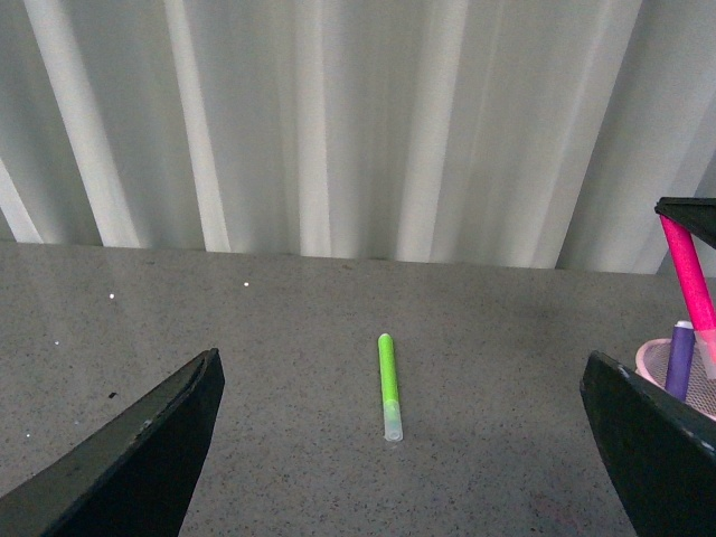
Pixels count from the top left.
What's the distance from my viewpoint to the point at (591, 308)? roughly 59.3 cm
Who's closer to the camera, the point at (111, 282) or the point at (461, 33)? the point at (461, 33)
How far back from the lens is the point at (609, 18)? roughly 48.3 cm
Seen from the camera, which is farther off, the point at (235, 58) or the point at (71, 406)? the point at (235, 58)
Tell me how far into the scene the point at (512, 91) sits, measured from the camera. roughly 57.0 cm
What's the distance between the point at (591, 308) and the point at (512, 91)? roughly 30.3 cm
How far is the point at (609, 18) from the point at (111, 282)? roughly 68.4 cm
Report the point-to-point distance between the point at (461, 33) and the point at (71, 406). roughly 55.7 cm
